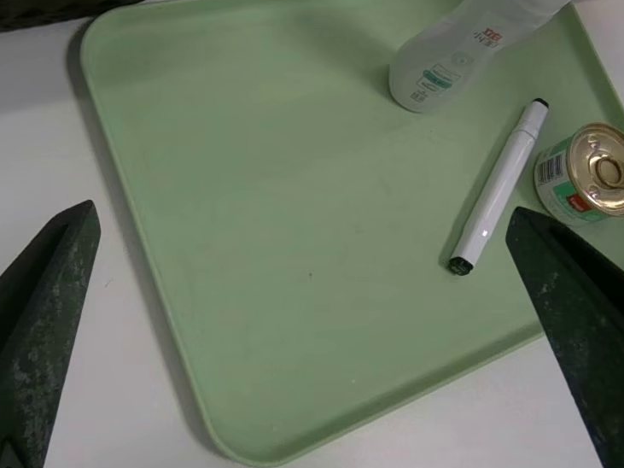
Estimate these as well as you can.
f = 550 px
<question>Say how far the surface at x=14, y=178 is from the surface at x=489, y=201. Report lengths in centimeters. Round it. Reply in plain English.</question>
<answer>approx 29 cm</answer>
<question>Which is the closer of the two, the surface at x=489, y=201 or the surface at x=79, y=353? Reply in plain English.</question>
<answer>The surface at x=79, y=353, I think.</answer>
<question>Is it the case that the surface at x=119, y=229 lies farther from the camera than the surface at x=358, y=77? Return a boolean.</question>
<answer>False</answer>
